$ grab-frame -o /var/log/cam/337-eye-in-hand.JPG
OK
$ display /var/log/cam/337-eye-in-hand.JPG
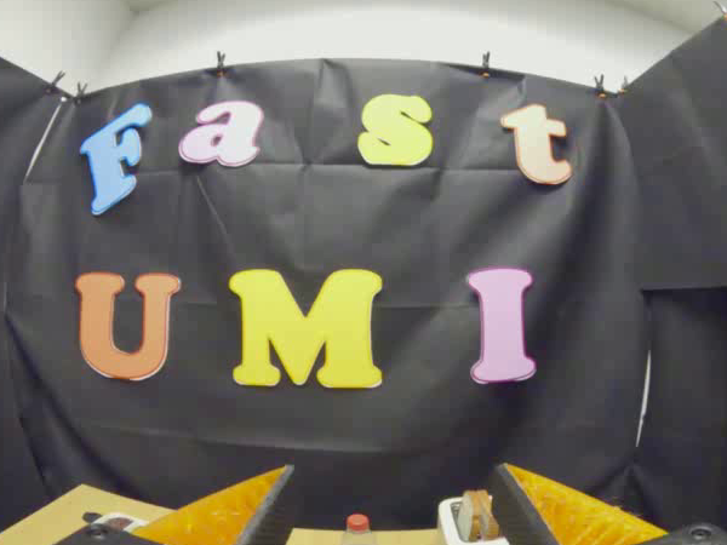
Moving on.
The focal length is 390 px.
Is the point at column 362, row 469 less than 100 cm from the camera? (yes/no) yes
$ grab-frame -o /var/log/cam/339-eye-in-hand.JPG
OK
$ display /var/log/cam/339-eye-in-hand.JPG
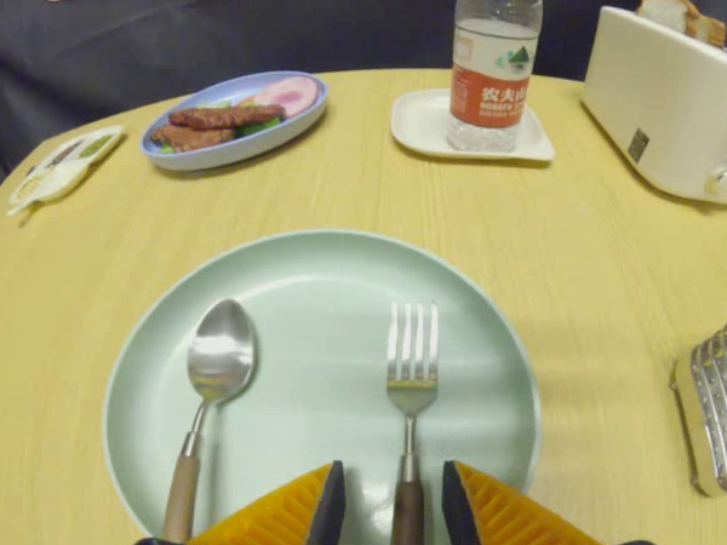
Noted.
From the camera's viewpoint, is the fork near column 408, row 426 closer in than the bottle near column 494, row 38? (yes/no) yes
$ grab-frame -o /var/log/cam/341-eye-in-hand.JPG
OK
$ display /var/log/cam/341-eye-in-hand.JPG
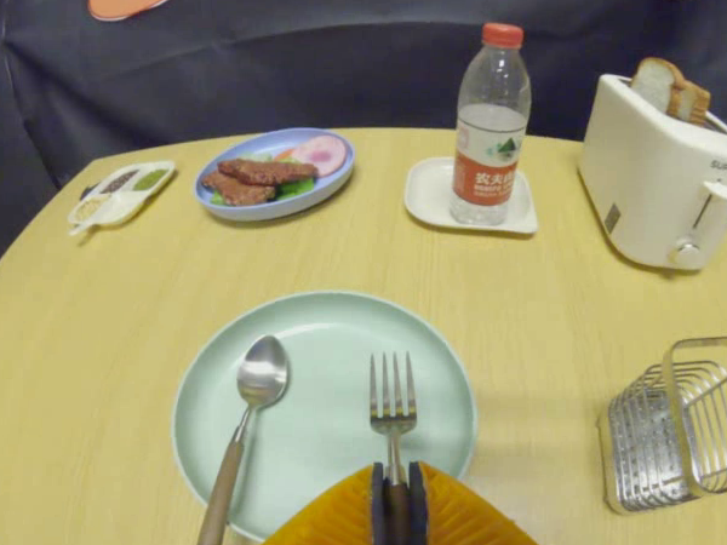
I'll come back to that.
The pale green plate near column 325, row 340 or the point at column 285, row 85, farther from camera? The point at column 285, row 85 is further away.
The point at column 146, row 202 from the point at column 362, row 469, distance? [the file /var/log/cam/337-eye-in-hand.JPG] approx 98.6 cm
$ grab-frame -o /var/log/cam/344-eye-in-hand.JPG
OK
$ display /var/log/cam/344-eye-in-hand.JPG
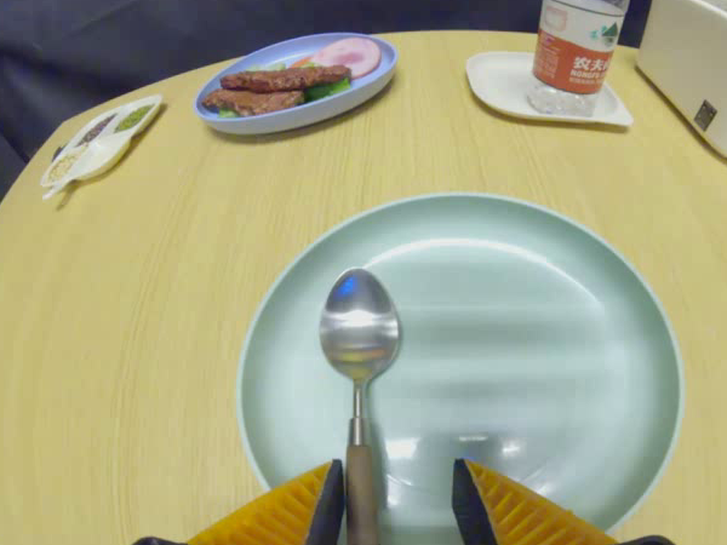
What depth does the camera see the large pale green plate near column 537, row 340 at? The camera is 17.6 cm from the large pale green plate near column 537, row 340.
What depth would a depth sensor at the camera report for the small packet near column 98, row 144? Depth: 36.6 cm.
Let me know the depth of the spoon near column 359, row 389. 17.1 cm, roughly.
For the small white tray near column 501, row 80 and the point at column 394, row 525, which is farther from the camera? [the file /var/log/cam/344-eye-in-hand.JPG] That's the small white tray near column 501, row 80.
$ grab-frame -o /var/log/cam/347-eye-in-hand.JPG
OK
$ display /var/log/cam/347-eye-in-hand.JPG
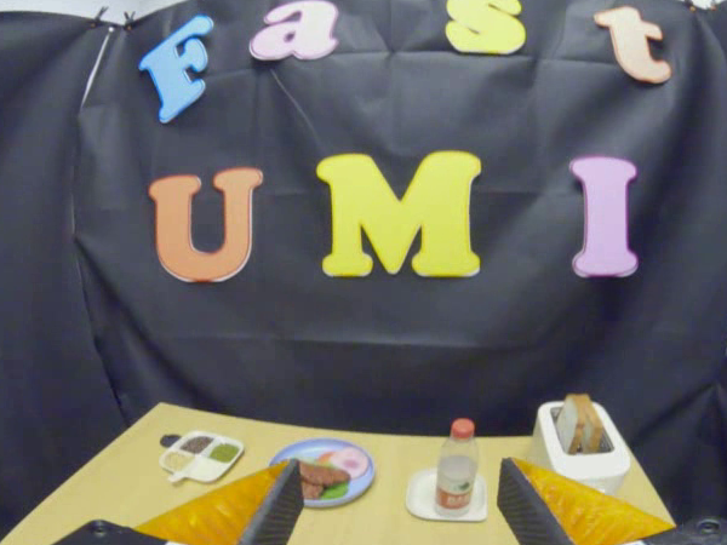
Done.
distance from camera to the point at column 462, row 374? Close to 85.5 cm.
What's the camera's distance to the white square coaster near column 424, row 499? I'd say 55.7 cm.
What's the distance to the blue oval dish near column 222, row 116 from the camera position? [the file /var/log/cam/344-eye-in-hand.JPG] Roughly 32.7 cm from the viewpoint.
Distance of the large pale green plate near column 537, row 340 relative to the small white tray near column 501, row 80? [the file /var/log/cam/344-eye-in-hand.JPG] The distance is about 30.5 cm.
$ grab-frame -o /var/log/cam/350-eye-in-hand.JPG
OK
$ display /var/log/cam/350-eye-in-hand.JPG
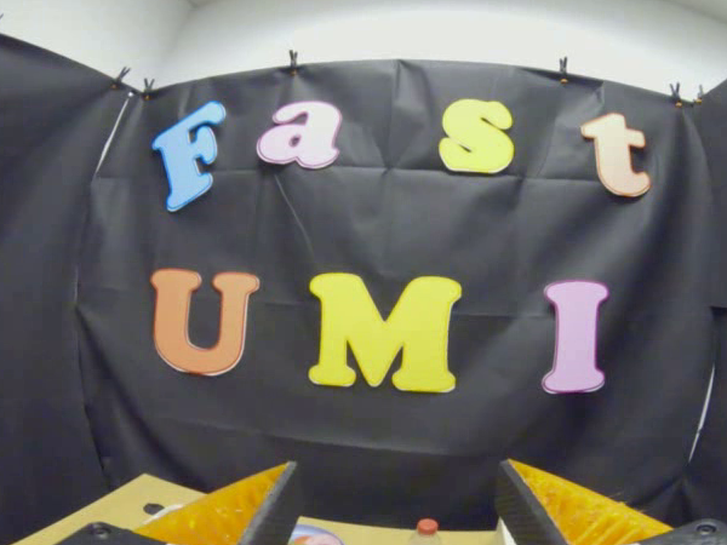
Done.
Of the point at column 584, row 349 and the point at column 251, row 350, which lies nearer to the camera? It looks like the point at column 584, row 349 is nearer.
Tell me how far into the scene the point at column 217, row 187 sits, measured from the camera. The depth is 107.3 cm.
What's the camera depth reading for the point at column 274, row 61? Its depth is about 123.0 cm.
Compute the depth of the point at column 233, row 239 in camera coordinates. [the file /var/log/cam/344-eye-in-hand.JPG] Maybe 25.5 cm.
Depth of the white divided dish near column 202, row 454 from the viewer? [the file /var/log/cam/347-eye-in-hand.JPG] 67.4 cm.
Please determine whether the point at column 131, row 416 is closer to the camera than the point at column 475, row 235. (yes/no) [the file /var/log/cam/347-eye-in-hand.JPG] no
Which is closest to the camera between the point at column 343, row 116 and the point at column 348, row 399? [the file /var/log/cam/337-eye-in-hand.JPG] The nearer one is the point at column 348, row 399.
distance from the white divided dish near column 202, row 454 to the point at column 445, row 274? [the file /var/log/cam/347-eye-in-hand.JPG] ~69.0 cm
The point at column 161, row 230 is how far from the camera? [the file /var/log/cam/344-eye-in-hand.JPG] Close to 27.4 cm.
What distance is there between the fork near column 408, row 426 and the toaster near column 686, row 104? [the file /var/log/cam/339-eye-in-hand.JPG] approx 31.4 cm
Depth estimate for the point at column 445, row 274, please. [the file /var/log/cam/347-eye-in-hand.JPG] About 84.4 cm.
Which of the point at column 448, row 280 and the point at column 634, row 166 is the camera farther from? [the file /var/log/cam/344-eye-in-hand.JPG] It's the point at column 634, row 166.
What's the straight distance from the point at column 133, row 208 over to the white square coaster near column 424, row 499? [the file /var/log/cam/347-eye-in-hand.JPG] The distance is about 108.1 cm.
